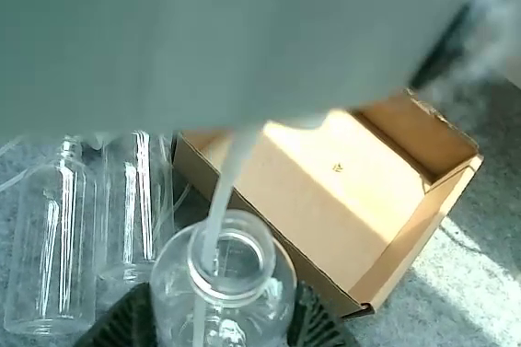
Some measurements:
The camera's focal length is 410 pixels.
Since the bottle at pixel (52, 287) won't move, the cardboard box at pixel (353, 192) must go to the left in the image to meet it.
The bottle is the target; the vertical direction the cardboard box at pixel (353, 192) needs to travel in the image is down.
